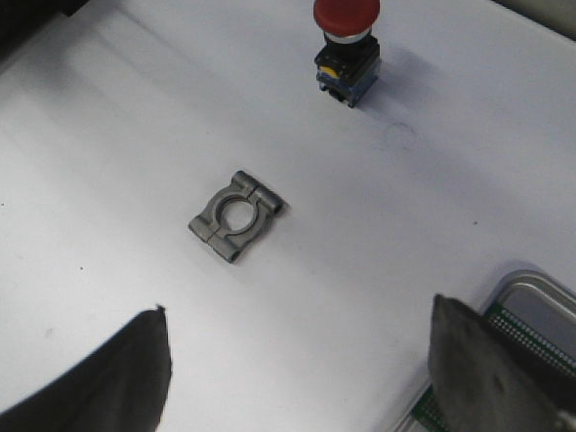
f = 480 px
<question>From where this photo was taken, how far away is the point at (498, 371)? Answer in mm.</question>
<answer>The depth is 83 millimetres.</answer>
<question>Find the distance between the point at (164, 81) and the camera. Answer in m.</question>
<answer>0.353 metres.</answer>
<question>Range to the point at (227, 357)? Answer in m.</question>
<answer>I'd estimate 0.279 metres.</answer>
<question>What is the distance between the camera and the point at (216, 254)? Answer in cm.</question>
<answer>Approximately 30.2 centimetres.</answer>
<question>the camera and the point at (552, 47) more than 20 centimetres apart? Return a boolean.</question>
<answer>True</answer>
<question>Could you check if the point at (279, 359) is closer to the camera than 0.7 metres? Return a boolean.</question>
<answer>True</answer>
